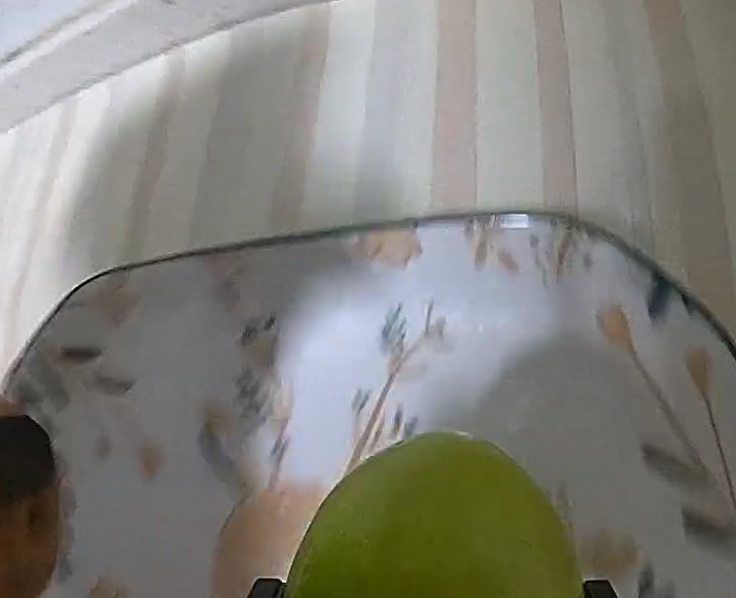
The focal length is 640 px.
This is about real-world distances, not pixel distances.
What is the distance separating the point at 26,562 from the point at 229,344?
10.9cm

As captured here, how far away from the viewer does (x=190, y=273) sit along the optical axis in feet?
0.71

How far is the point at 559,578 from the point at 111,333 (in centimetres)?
20.2

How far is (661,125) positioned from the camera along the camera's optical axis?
196mm

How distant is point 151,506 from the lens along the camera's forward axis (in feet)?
0.70

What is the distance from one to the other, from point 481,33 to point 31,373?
0.741ft

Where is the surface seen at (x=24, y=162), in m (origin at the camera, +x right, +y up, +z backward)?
(-0.207, 0.092, -0.341)

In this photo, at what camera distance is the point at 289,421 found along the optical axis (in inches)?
7.93

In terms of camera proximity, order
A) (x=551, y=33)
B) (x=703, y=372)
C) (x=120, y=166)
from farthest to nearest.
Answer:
(x=120, y=166) → (x=551, y=33) → (x=703, y=372)

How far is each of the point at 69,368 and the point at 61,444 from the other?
3.1 cm

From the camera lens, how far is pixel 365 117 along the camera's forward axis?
24.3cm

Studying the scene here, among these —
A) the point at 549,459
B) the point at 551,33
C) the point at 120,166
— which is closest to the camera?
the point at 549,459

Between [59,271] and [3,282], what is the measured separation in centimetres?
5.2

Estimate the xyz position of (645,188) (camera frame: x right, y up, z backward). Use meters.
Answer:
(0.088, 0.039, -0.191)

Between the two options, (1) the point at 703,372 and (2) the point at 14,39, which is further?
(2) the point at 14,39

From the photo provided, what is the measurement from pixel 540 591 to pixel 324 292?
132mm

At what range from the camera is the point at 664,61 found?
0.20 metres

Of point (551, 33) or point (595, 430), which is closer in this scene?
point (595, 430)

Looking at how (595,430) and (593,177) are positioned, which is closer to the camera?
(595,430)

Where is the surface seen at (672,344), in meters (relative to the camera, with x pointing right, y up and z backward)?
(0.077, -0.009, -0.149)

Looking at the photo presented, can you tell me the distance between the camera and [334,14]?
0.27 metres

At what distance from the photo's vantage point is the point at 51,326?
9.39 inches

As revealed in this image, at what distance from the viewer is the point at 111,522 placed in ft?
0.71
